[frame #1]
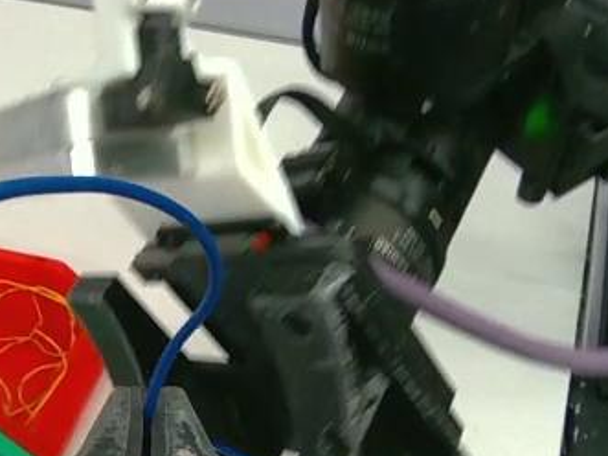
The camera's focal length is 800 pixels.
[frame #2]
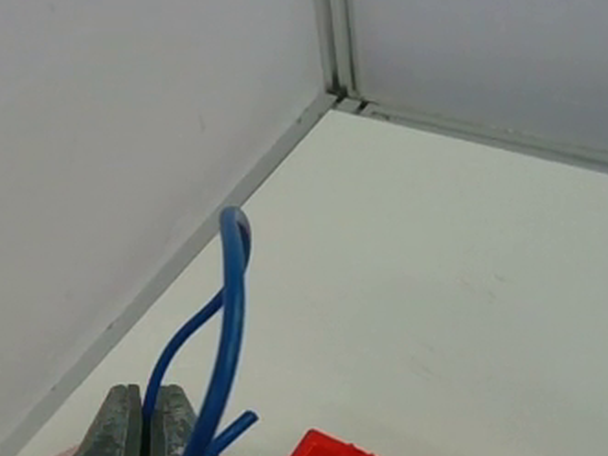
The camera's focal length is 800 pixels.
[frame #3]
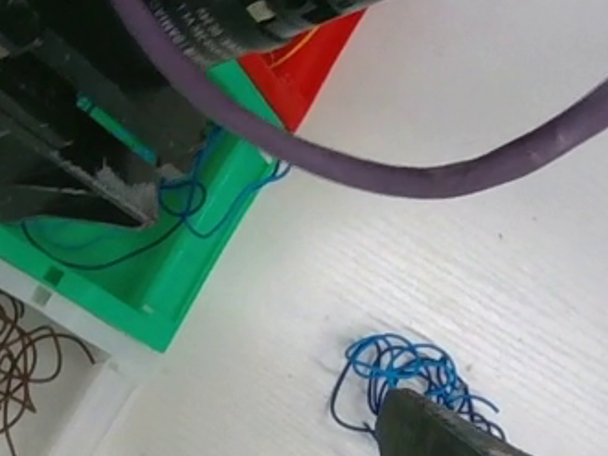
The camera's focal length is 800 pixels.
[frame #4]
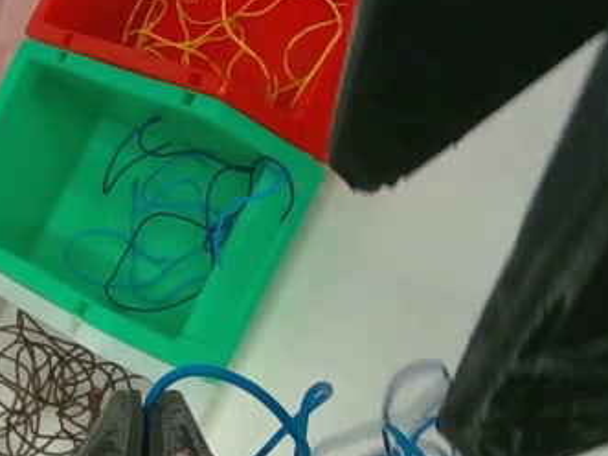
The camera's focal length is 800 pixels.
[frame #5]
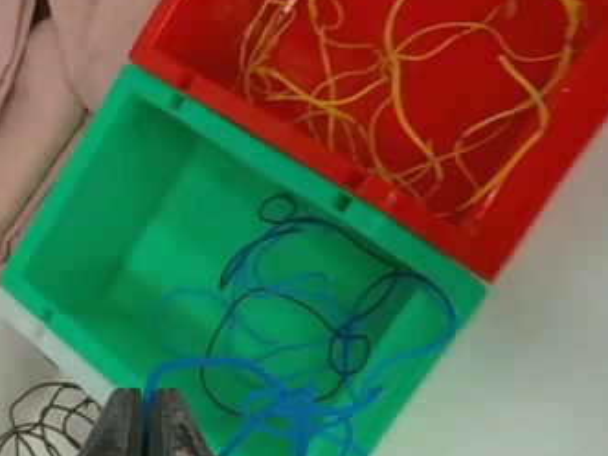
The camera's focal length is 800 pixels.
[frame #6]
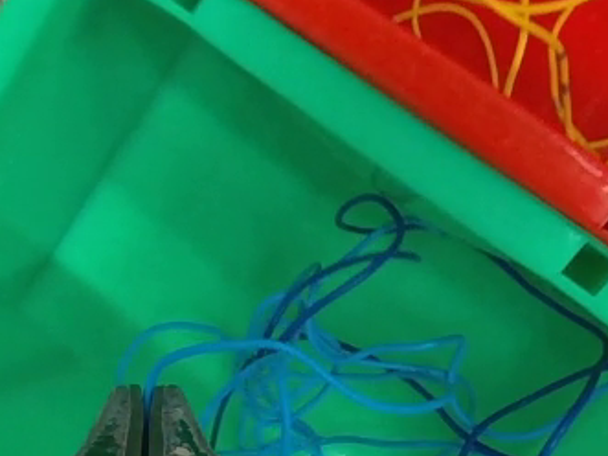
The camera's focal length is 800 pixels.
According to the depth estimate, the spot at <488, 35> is 21 centimeters from the camera.
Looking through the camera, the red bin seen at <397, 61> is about 15 centimeters away.
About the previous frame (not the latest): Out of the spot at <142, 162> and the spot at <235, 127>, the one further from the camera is the spot at <142, 162>.
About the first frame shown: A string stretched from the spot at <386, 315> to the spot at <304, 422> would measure 3 centimeters.
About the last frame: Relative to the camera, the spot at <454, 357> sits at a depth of 22 centimeters.
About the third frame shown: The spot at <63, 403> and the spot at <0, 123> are 20 centimeters apart.
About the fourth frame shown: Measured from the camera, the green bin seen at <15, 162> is 45 centimeters away.
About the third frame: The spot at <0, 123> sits 21 centimeters from the camera.
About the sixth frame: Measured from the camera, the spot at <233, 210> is 23 centimeters away.
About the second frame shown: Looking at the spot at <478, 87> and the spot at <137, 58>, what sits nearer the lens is the spot at <137, 58>.
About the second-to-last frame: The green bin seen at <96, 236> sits 39 centimeters from the camera.
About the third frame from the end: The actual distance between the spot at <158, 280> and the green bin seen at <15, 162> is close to 11 centimeters.
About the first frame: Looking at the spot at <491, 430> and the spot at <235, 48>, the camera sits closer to the spot at <491, 430>.
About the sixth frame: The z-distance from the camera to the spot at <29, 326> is 23 centimeters.
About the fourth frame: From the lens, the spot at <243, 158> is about 41 centimeters away.
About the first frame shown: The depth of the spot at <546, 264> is 64 centimeters.
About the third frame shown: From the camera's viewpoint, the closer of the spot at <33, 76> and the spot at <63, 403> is the spot at <33, 76>.
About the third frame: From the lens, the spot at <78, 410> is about 34 centimeters away.
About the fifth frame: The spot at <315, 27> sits 41 centimeters from the camera.
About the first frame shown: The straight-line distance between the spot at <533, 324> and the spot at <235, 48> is 40 centimeters.
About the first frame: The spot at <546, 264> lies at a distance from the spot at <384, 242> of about 43 centimeters.
